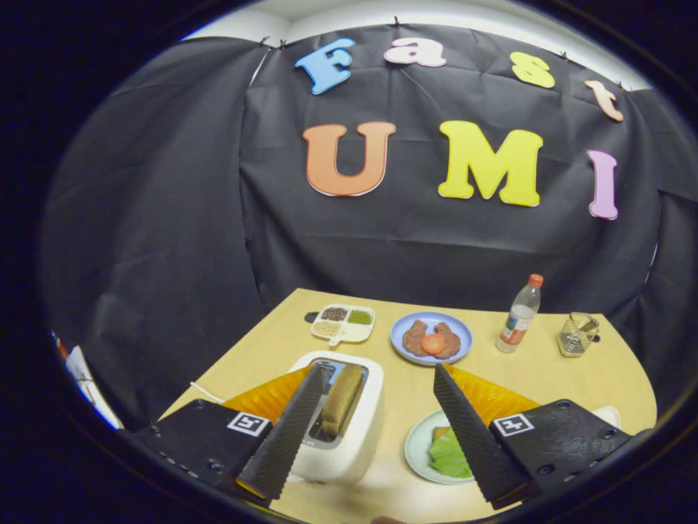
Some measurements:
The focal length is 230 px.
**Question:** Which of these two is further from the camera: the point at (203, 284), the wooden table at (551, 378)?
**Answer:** The point at (203, 284).

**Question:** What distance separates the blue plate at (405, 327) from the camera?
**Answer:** 57.2cm.

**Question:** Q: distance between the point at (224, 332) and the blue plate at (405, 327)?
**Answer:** 68.7cm.

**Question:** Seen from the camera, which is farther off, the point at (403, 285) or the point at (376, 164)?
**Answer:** The point at (403, 285).

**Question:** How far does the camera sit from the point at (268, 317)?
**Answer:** 66.0cm.

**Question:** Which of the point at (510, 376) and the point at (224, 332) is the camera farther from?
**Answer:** The point at (224, 332).

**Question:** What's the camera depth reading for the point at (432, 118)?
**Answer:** 58.3cm.

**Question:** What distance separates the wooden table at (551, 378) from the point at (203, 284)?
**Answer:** 107.1cm.

